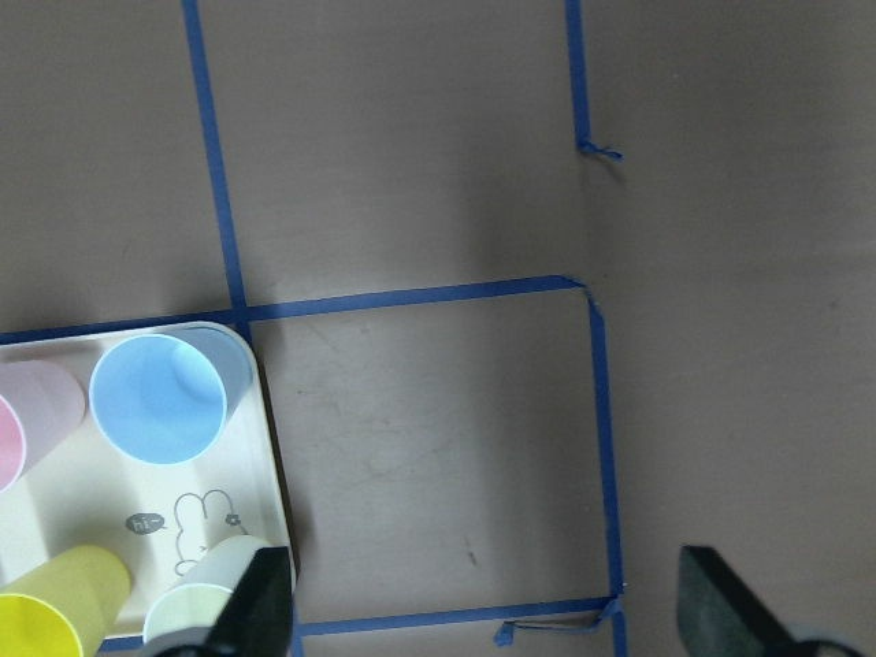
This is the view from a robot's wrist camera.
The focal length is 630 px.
With 0.1 m more along my pointing direction, would I still be short of the cup seen at (166, 390)? Return a boolean. Answer: true
What's the lateral misalignment of the cup seen at (166, 390) relative to the jaws? A rough figure will do. Answer: 0.20 m left
